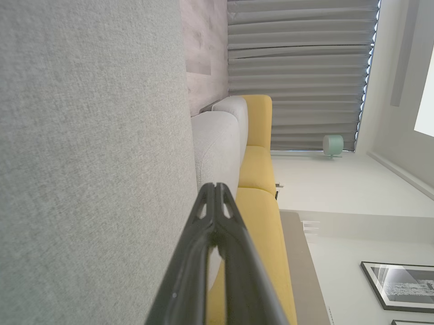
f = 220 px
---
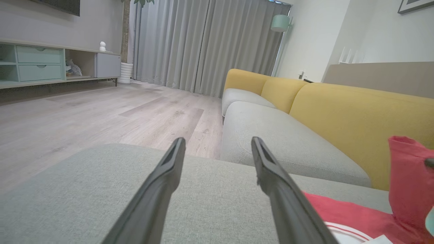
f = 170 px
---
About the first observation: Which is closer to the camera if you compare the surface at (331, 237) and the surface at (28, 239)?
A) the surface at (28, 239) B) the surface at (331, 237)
A
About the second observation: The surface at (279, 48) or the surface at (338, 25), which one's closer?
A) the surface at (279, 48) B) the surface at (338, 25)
B
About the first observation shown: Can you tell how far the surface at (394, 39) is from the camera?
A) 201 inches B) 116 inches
B
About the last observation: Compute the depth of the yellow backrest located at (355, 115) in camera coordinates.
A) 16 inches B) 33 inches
B
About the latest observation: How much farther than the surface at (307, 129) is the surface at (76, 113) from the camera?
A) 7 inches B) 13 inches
B
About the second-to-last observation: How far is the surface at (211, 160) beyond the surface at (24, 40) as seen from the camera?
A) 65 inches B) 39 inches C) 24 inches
C
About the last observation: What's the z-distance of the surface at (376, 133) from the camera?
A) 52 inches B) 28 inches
B
